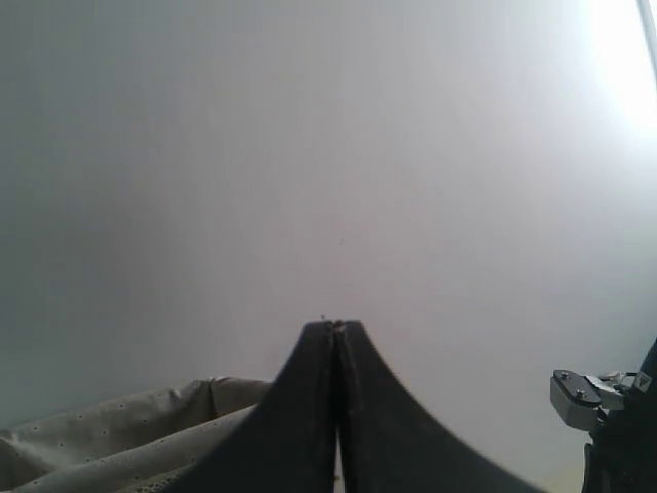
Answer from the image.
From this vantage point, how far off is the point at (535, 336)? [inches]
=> 41.5 in
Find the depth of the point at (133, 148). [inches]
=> 28.2 in
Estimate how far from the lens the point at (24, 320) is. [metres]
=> 0.626 m
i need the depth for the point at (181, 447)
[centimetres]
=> 44.4 cm
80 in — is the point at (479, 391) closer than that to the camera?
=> yes
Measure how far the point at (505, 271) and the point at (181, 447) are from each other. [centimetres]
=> 77.6 cm
